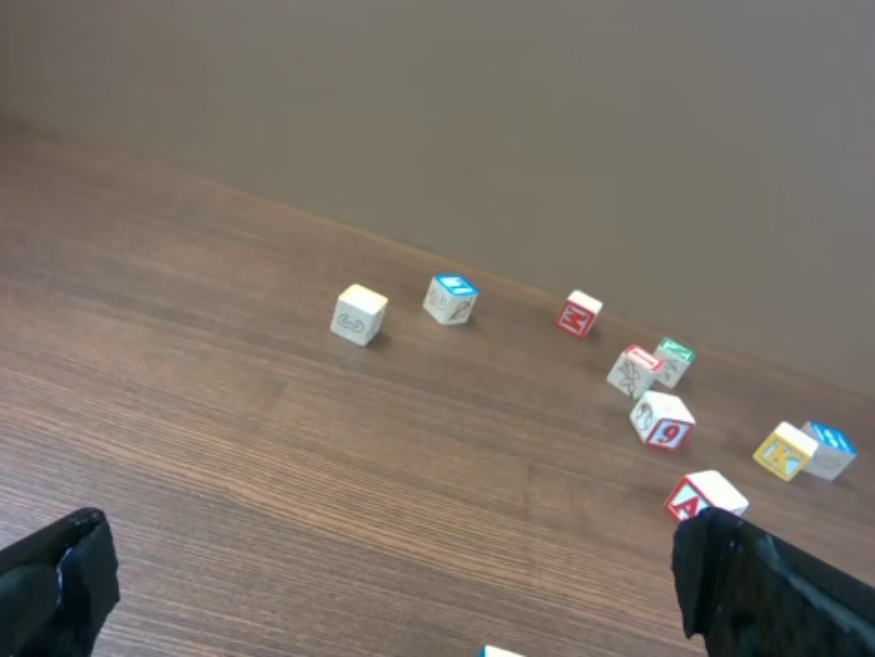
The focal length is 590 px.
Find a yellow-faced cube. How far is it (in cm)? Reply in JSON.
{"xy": [782, 455], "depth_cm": 45.3}
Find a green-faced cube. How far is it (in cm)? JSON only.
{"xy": [679, 356], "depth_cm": 51.8}
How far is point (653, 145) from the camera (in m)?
0.545
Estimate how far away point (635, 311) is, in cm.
63.0
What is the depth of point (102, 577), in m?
0.092
